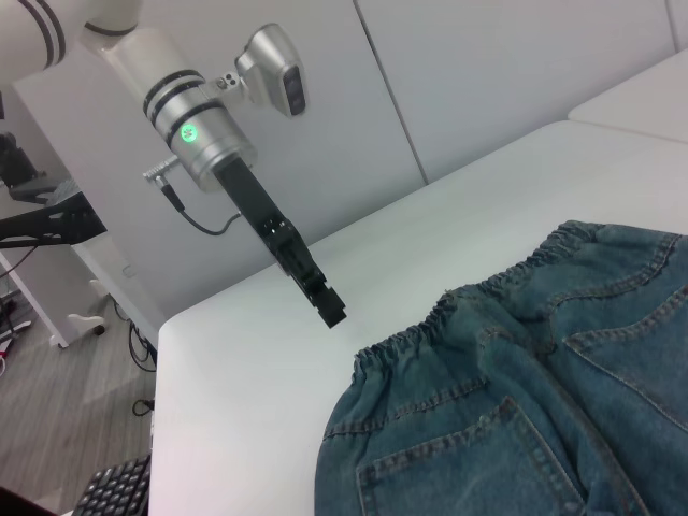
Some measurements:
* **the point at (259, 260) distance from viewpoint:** 88.7 centimeters
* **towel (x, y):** Towel not visible
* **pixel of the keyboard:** (109, 489)
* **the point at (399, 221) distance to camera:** 80.6 centimeters
